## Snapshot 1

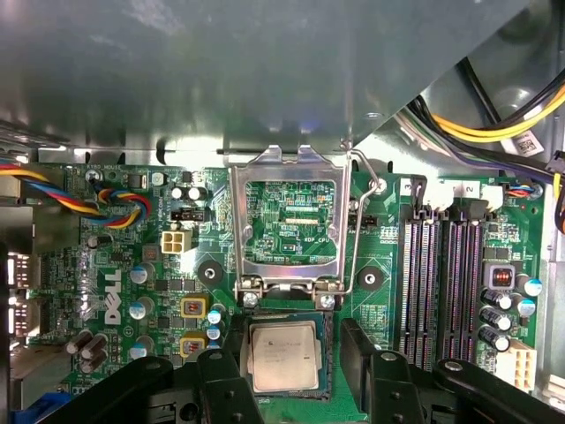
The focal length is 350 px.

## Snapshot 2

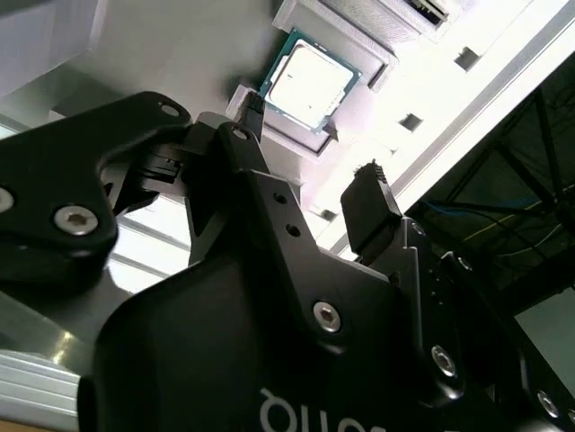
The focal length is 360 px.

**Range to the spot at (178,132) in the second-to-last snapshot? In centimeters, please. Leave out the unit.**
12.7

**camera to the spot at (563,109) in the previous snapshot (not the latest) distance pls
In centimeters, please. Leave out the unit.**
16.8

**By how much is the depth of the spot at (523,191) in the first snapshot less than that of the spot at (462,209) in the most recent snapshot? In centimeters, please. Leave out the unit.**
103.7

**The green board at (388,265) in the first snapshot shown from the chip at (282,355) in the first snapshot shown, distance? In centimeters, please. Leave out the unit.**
6.4

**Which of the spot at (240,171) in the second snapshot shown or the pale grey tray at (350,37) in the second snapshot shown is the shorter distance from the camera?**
spot at (240,171) in the second snapshot shown

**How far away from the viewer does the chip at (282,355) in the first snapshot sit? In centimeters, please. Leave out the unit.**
15.9

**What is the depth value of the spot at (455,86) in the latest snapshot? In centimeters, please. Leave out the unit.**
18.6

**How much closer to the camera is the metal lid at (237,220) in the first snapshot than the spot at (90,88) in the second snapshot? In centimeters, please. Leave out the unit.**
3.6

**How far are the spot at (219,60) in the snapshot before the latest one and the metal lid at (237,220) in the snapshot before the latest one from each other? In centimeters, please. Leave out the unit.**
9.1

